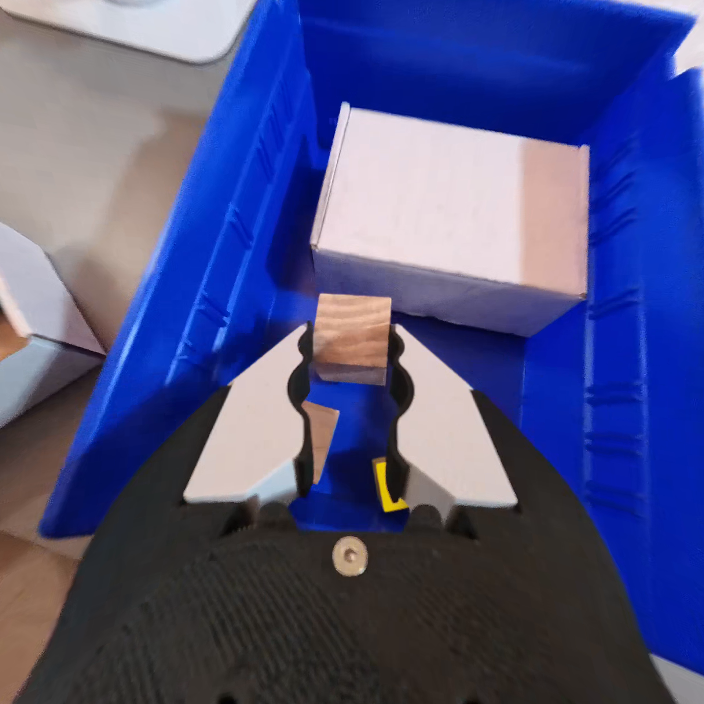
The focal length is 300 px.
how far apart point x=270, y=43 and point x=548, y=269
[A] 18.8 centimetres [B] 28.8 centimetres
[A]
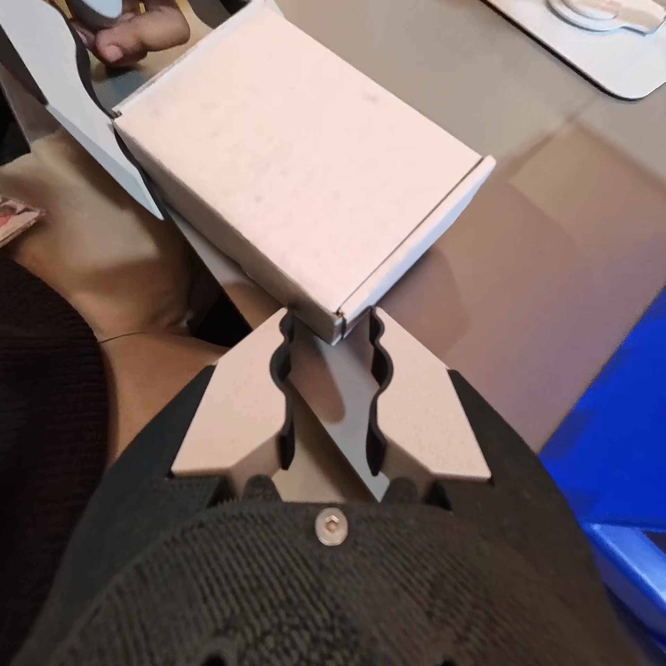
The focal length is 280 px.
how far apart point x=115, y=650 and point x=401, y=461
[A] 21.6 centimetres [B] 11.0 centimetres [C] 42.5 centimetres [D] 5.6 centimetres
[D]
